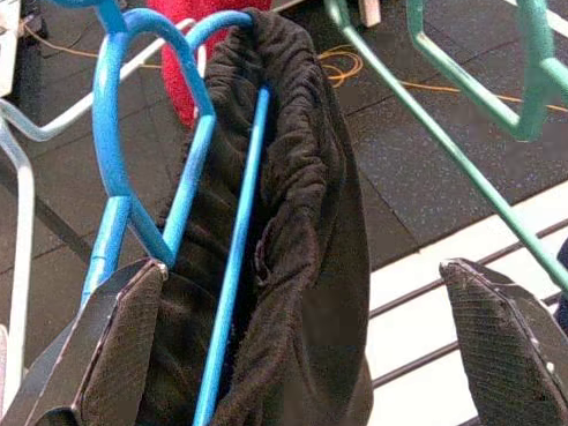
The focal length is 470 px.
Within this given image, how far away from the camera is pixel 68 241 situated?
1.796 feet

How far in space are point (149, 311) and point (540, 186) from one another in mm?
1025

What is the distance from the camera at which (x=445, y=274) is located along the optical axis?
11.0 centimetres

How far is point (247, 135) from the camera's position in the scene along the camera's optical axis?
0.707 feet

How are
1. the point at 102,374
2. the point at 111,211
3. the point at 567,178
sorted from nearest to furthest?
the point at 102,374 < the point at 111,211 < the point at 567,178

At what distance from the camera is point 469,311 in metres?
0.099

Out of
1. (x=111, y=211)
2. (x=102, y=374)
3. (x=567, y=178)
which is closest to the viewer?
(x=102, y=374)

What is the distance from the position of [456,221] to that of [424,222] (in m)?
0.062

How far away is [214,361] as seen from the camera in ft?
0.474

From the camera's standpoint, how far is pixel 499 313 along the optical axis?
0.087 m

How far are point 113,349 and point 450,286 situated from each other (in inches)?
2.98

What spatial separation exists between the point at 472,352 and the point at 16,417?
3.19 inches

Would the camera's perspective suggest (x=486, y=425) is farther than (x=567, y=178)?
No

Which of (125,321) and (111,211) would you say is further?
(111,211)

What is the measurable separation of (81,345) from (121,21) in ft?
0.318

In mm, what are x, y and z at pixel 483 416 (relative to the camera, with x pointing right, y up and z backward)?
(38, -39, -90)

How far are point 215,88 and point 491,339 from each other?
0.170 meters

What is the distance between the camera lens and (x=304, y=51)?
0.759ft

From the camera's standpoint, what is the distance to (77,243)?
1.854 feet

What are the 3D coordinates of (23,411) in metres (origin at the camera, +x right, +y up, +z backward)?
(-0.037, -0.028, -0.064)

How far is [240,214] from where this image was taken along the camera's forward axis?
18.7cm

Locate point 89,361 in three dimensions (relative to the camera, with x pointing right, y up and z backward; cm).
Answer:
(-3.0, -2.3, -7.0)
